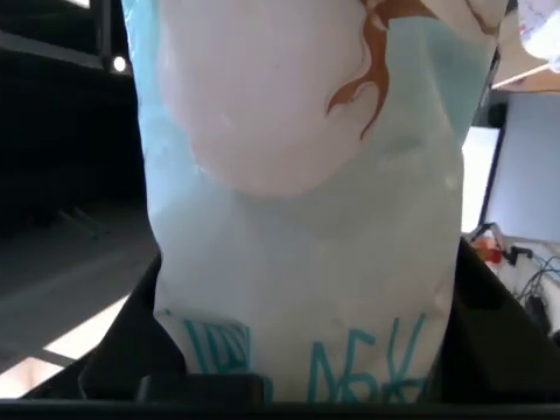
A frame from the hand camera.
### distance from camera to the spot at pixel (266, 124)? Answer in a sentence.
The camera is separated from the spot at pixel (266, 124) by 62mm.

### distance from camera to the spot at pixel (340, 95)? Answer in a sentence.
The camera is separated from the spot at pixel (340, 95) by 60mm.

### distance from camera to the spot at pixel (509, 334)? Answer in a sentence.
The camera is separated from the spot at pixel (509, 334) by 71mm.

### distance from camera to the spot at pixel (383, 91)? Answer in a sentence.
The camera is separated from the spot at pixel (383, 91) by 61mm.

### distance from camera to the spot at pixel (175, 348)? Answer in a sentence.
The camera is separated from the spot at pixel (175, 348) by 75mm.

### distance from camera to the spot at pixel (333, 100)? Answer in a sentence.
The camera is separated from the spot at pixel (333, 100) by 60mm.

